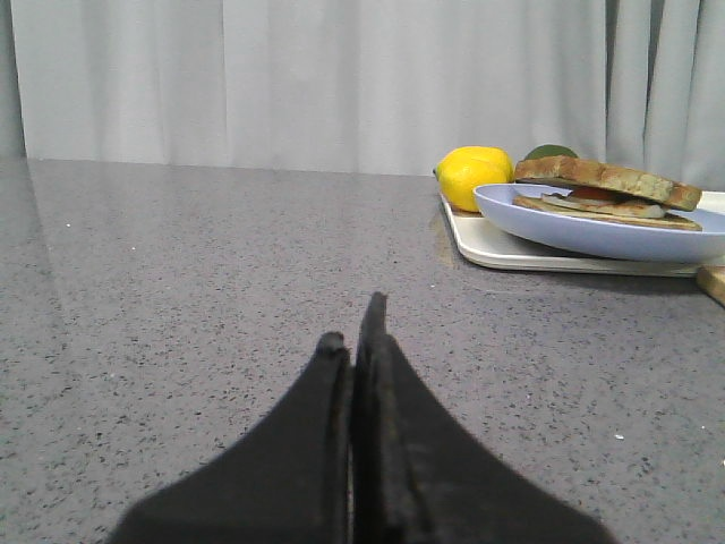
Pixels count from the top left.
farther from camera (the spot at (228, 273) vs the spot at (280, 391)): spot at (228, 273)
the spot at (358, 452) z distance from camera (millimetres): 94
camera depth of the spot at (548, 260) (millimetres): 437
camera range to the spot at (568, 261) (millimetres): 437
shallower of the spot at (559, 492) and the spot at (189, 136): spot at (559, 492)
